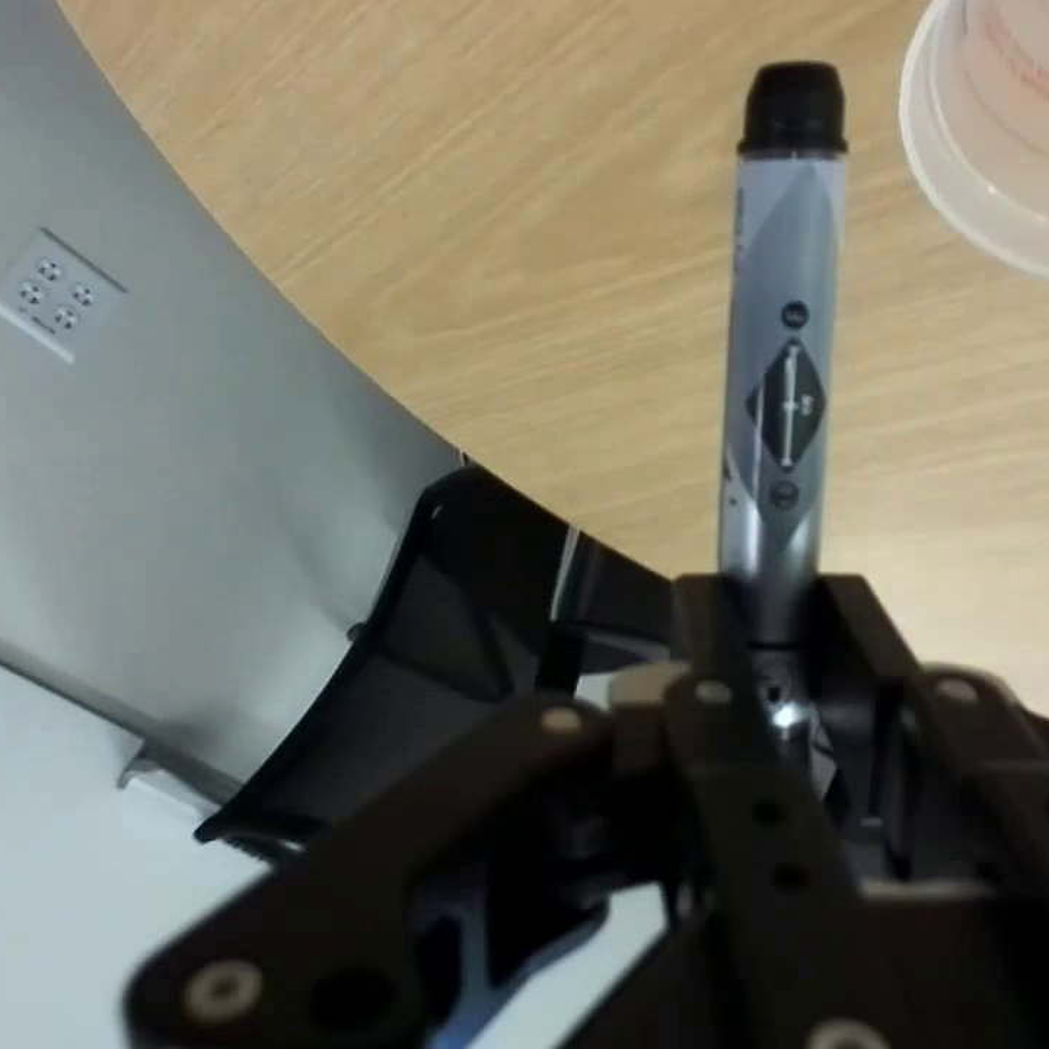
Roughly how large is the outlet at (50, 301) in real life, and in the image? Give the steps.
Actual size ~ 12.2 cm
Edges: (27, 333), (83, 256)
Apparent size = sqrt((83 - 27)**2 + (333 - 256)**2) = 95 px
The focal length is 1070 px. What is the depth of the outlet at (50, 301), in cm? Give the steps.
Distance = focal length * actual size / apparent size = 1070 * 12.2 / 95 = 137.4 cm
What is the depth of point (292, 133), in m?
0.45
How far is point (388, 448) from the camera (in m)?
1.61
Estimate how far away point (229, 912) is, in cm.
9.1
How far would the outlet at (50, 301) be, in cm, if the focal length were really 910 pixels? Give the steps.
Distance = focal length * actual size / apparent size = 910 * 12.2 / 95 = 116.9 cm
